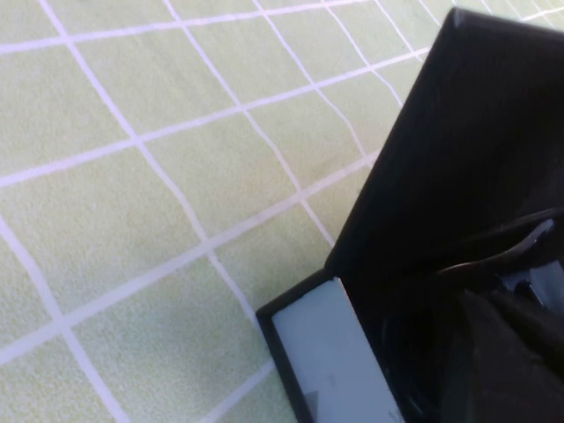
Question: How far from the camera would you say pixel (x=139, y=244) is? (in centimeters)
Answer: 14.7 cm.

Question: More than 40 cm between the camera and pixel (x=385, y=49)?
Answer: No.

Question: If I'm looking through this camera, how far away is pixel (x=269, y=360)? (in centimeters)
Answer: 15.5 cm.

Question: what depth is pixel (x=308, y=292) at
(in centimeters)
Answer: 14.0 cm.

Question: Not the pixel distance, the real one: how far is pixel (x=260, y=201) from pixel (x=139, y=244)? (in centimeters)
Answer: 4.7 cm.

Question: Along the viewing direction, how far away is pixel (x=266, y=263)? (in centimeters)
Answer: 17.0 cm.

Question: What's the distance from my viewpoint to pixel (x=529, y=370)? (in centimeters)
Answer: 8.0 cm.

Question: is the camera less than 30 cm away from pixel (x=260, y=201)
Answer: Yes.

